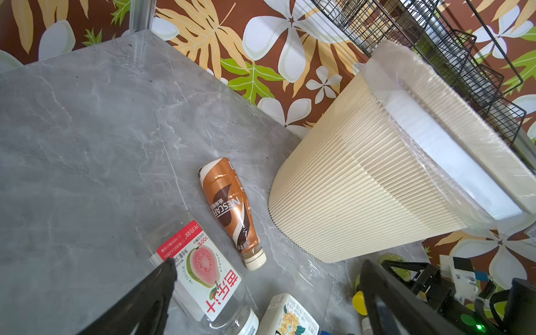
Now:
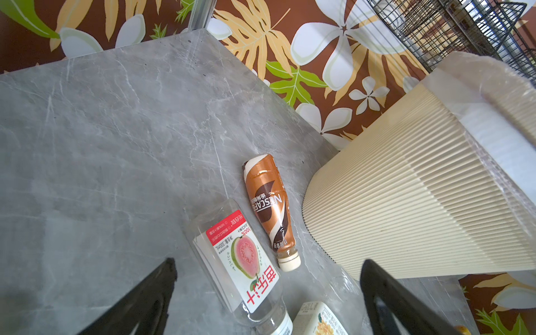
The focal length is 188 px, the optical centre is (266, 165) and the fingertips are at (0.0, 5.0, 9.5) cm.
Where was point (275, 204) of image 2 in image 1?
[234, 207]
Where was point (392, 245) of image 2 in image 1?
[348, 227]
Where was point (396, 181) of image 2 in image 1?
[342, 168]
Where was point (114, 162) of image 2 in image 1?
[45, 192]
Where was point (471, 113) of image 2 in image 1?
[393, 100]
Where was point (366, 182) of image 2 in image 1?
[318, 173]
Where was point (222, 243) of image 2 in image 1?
[176, 258]
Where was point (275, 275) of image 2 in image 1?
[237, 278]
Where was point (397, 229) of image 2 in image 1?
[349, 213]
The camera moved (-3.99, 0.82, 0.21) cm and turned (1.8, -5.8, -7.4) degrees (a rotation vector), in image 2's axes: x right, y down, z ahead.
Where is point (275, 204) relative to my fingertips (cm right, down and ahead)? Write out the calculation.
Same point in image 1: (234, 207)
Lens distortion: small
Without the rotation = (234, 207) rotated by (-1.8, 5.8, 7.4) degrees = (248, 209)
Disparity in x = 248 - 275 = -27 px
Pixels from centre = 248 - 266 = -18 px
Depth = (focal length * move right - pixels from centre * move ahead) / disparity = (188 * (-3.99) - (-18) * 0.21) / (-27) = (-750.12 - (-3.78)) / (-27) = -746.34 / (-27) = 27.6 cm
Right of the camera ≈ 1.3 cm
Down from the camera ≈ 5.4 cm
From the fingertips = (right, down, depth) - fingertips = (1.3, 5.4, 27.6) - (0.0, 5.0, 9.5) = (1.3, 0.4, 18.1) cm
Between the fingers? no
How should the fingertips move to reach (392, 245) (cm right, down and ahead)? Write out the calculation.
Same point in image 1: (348, 227)
Lens distortion: small
Without the rotation = (348, 227) rotated by (-1.8, 5.8, 7.4) degrees = (363, 249)
Disparity in x = 363 - 392 = -29 px
Pixels from centre = 363 - 266 = 97 px
Depth = (focal length * move right - pixels from centre * move ahead) / disparity = (188 * (-3.99) - 97 * 0.21) / (-29) = (-750.12 - 20.37) / (-29) = -770.49 / (-29) = 26.6 cm
Right of the camera ≈ 17.9 cm
Down from the camera ≈ 10.6 cm
From the fingertips = (right, down, depth) - fingertips = (17.9, 10.6, 26.6) - (0.0, 5.0, 9.5) = (17.9, 5.6, 17.1) cm
Between the fingers? no
